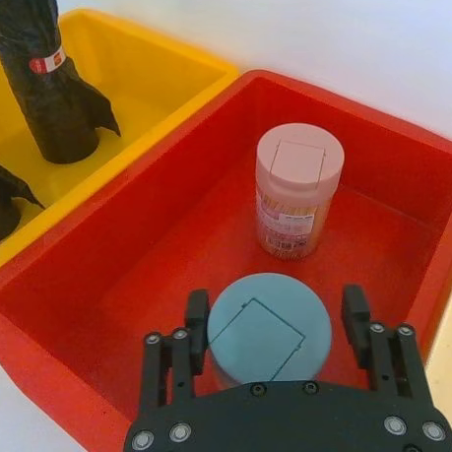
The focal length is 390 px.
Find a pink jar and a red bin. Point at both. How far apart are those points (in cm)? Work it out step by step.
Pink jar: at (298, 186), depth ≈ 20.6 cm
Red bin: at (392, 152), depth ≈ 26.4 cm
Offset across the image ≈ 7.5 cm
Depth offset = 26.4 - 20.6 = 5.8 cm
Total distance = √(offset across the image² + depth offset²) = √(7.5² + 5.8²) = 9.5 cm
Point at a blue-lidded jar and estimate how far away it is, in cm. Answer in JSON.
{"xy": [264, 345], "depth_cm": 15.3}
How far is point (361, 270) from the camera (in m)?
0.263
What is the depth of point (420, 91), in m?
0.249
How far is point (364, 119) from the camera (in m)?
0.261
